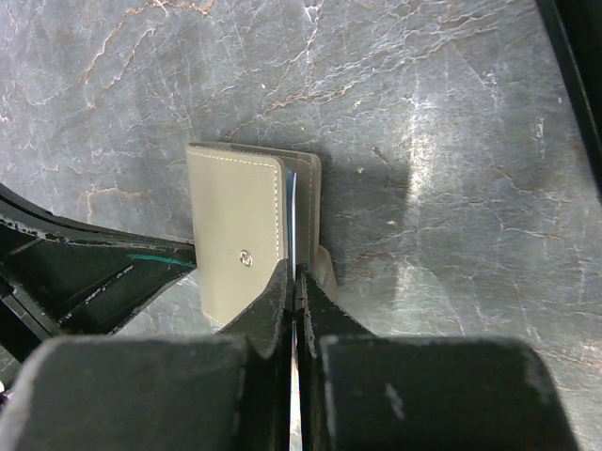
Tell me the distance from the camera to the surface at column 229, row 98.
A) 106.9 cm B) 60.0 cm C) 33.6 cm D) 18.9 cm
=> D
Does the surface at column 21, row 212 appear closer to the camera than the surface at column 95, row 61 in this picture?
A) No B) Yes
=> B
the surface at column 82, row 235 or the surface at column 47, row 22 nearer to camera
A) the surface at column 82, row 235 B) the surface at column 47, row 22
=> A
